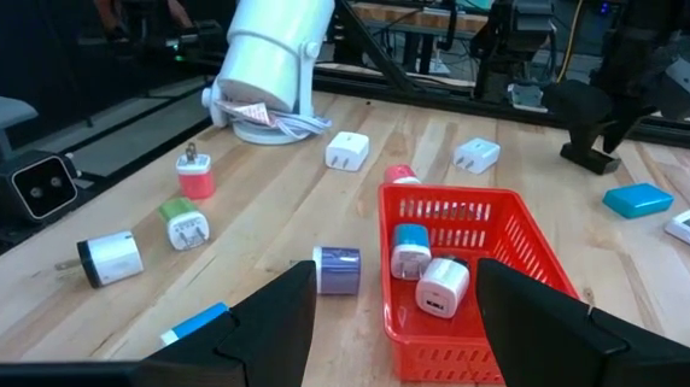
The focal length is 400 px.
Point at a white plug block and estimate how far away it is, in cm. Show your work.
Pixel: (348, 150)
Edges: (327, 148), (366, 154)
Span in the image = sqrt((366 - 327)^2 + (154 - 148)^2) = 39 px
Actual span: about 4.5 cm
Distance = focal length * actual span / span in the image = 400 * 4.5 / 39 = 46.2 cm
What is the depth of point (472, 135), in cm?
55.4
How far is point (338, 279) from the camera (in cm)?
27.8
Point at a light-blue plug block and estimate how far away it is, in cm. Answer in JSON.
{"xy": [637, 200], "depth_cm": 40.3}
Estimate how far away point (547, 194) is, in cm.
43.2
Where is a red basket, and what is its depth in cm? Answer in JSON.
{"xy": [475, 218], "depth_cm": 32.7}
